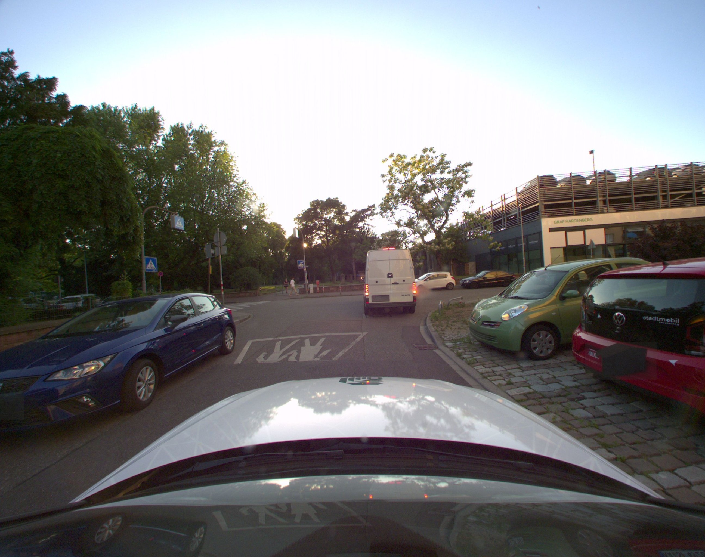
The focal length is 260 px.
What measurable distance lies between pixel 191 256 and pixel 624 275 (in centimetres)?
3626

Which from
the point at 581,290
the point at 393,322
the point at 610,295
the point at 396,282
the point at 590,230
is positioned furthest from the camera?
the point at 590,230

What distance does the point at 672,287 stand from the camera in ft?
7.74

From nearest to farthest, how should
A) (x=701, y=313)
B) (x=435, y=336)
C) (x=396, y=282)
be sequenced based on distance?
(x=701, y=313)
(x=435, y=336)
(x=396, y=282)

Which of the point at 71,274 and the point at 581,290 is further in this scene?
the point at 71,274

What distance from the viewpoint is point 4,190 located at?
5719 mm

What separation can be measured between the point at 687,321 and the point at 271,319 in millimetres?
10761

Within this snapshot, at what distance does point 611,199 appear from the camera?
96.3 ft

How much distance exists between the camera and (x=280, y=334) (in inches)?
301

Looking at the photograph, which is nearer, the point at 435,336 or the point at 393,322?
the point at 435,336

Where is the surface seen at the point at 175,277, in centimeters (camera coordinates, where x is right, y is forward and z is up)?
(-2219, 3211, -9)

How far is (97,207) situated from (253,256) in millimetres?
29017

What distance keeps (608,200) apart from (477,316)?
3696cm

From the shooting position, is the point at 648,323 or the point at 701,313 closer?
the point at 701,313

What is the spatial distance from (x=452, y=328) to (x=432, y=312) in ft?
8.76

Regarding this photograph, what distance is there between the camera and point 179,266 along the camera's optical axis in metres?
31.8

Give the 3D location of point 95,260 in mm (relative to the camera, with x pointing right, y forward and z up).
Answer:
(-29370, 29524, 1847)

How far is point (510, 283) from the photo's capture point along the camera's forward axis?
5885 mm

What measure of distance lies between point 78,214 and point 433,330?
30.6ft

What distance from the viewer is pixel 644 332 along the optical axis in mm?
2467

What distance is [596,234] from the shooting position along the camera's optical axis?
963 inches

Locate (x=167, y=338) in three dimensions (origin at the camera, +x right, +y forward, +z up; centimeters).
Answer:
(-279, 388, -90)

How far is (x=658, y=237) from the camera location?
9.18 m
